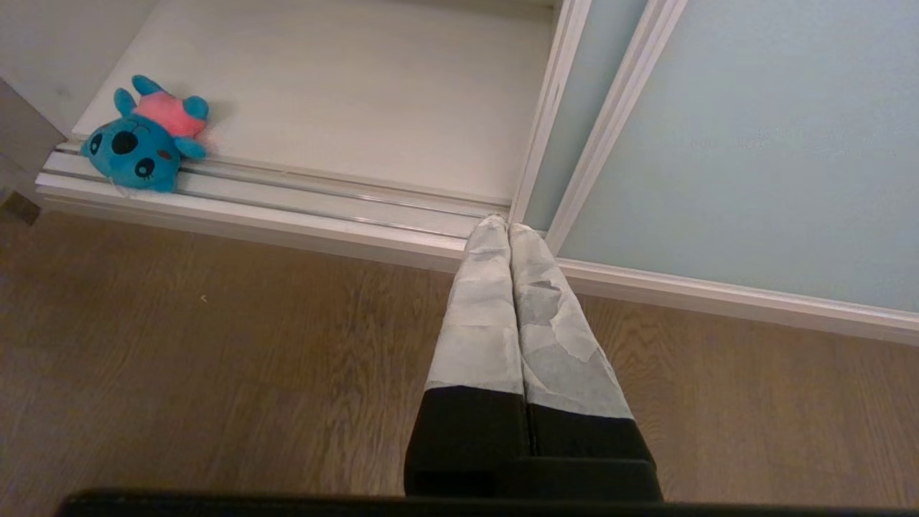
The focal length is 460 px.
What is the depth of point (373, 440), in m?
0.62
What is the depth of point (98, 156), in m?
0.62
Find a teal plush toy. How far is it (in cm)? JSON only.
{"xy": [135, 148], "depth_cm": 62.7}
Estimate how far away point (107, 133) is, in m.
0.62
